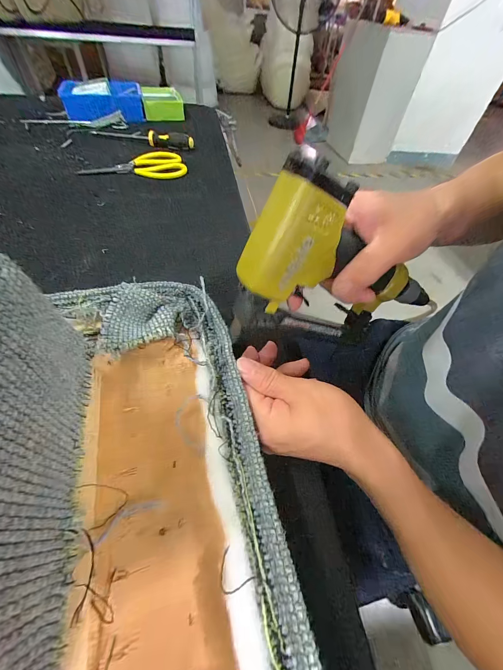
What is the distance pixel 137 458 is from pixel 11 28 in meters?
2.77

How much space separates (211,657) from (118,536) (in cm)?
7.9

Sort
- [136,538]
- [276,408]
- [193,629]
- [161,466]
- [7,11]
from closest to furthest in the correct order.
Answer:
[193,629] < [136,538] < [161,466] < [276,408] < [7,11]

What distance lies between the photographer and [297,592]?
0.495 ft

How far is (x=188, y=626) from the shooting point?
0.15 metres

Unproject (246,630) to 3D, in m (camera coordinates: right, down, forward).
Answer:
(-0.003, 0.152, 0.138)

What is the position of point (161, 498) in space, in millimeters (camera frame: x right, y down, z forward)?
(-60, 109, 179)

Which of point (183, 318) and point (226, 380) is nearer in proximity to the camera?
point (226, 380)

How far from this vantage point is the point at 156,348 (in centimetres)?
24.6

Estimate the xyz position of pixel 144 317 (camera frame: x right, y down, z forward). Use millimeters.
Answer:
(-100, -16, 252)

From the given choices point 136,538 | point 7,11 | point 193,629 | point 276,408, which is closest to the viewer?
point 193,629

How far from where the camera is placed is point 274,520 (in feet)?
0.56

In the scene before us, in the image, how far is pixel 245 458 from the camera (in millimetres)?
195

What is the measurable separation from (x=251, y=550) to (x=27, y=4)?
8.597ft

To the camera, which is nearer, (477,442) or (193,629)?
(193,629)

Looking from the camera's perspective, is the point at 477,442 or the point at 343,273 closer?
the point at 343,273

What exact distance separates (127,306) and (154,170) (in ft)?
1.51

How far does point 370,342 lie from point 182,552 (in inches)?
14.64

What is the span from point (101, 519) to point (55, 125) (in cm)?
90.9

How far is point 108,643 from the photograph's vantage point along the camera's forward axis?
0.457ft

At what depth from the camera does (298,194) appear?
0.17 m

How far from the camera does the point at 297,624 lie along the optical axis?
145mm

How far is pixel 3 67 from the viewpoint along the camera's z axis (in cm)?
161.2
